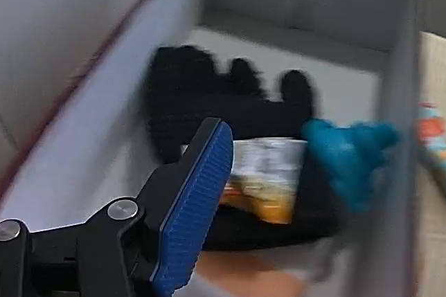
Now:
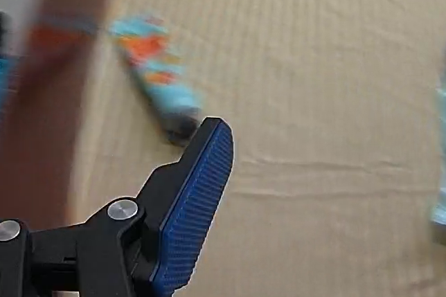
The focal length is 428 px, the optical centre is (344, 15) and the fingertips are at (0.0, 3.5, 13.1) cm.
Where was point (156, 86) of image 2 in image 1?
out of view
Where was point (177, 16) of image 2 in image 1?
[444, 103]
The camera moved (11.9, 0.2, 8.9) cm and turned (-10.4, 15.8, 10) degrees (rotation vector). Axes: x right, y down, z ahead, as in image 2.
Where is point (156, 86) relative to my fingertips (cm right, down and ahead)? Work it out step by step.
In image 1: out of view, so can't triangulate
Estimated depth ≈ 24.4 cm
Right of the camera ≈ -11.6 cm
Down from the camera ≈ 4.4 cm
Offset = (right, down, depth) − fingertips = (-11.6, 4.4, 24.4) − (0.0, 3.5, 13.1) = (-11.6, 0.9, 11.3) cm
Between the fingers? no
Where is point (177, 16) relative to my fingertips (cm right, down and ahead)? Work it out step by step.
In image 1: (444, 103)
Lens distortion: too large to triangulate
Estimated depth ≈ 30.8 cm
Right of the camera ≈ -12.7 cm
Down from the camera ≈ 0.0 cm
Offset = (right, down, depth) − fingertips = (-12.7, 0.0, 30.8) − (0.0, 3.5, 13.1) = (-12.7, -3.5, 17.7) cm
Between the fingers? no
